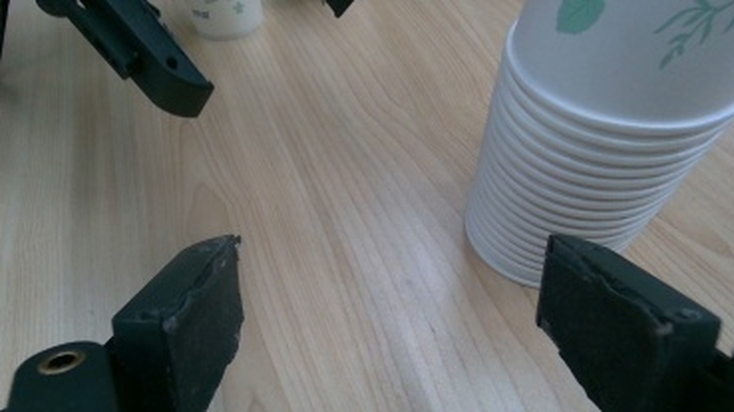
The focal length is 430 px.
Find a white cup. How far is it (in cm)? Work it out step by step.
Pixel: (225, 24)
Opposite edges: (193, 19), (261, 19)
Span in pixels = 261 - 193 = 68 px
Real span ≈ 5.0 cm
Distance = focal length × real span / span in pixels = 430 × 5.0 / 68 = 31.6 cm
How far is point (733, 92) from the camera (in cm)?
11.3
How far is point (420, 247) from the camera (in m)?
0.211
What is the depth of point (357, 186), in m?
0.236
